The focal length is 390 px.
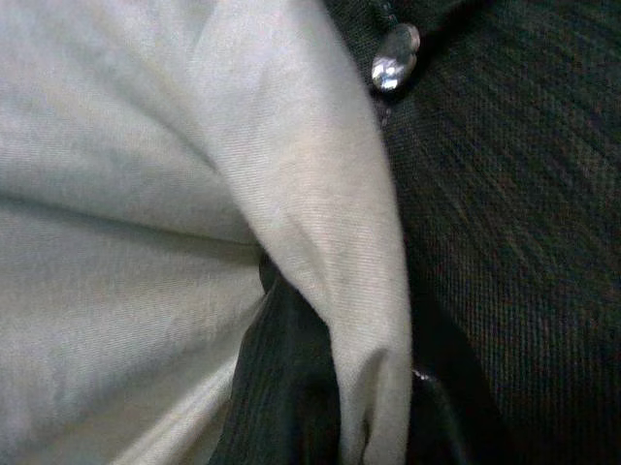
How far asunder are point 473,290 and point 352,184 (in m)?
0.03

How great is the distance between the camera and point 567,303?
6.1cm

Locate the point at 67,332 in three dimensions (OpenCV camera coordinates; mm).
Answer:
(-48, 21, 79)

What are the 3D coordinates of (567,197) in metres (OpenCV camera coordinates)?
(0.040, -0.005, 0.061)

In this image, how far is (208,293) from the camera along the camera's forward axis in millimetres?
84

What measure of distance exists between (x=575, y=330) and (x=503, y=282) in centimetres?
1.2

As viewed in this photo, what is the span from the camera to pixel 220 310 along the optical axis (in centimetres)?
8.4

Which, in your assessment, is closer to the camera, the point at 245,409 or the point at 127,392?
the point at 245,409

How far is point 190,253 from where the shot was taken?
3.31 inches

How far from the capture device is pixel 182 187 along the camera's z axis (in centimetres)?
7.8

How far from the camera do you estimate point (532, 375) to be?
6.4 centimetres

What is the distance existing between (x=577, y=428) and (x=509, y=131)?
0.05m

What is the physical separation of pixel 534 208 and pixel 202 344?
6.8cm

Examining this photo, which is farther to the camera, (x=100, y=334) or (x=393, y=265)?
(x=100, y=334)

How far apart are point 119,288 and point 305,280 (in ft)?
0.14

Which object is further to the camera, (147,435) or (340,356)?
(147,435)

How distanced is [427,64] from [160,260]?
66mm

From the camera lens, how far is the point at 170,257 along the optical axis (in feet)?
0.27

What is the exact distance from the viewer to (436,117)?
72mm

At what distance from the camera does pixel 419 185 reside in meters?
0.07

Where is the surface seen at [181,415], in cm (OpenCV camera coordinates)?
(-2.7, 3.9, 8.2)
